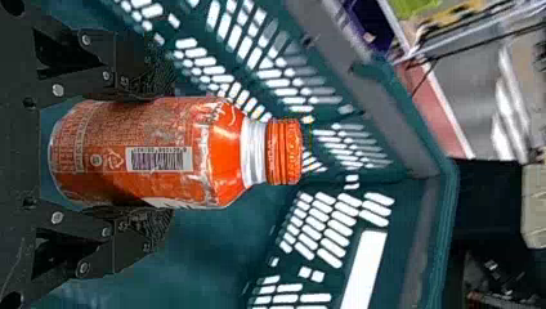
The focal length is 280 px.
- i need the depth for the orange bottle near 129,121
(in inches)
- About 6.0 in from the camera.
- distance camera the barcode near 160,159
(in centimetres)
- Somewhere near 14.3 cm.
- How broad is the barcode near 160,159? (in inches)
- 0.5 in wide.
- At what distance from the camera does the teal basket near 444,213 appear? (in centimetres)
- About 28.0 cm.
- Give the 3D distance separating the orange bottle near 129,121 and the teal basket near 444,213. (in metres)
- It comes to 0.293 m.
